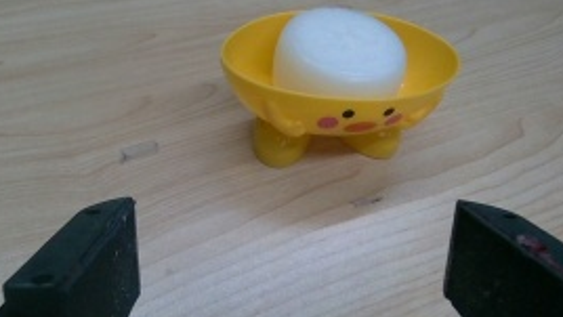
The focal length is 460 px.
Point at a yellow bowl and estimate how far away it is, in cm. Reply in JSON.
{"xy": [295, 114], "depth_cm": 21.4}
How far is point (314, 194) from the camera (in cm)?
24.4
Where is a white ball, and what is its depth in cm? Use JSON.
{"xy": [339, 49], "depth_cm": 21.6}
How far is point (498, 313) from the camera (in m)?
0.082
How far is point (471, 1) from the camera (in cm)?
39.9
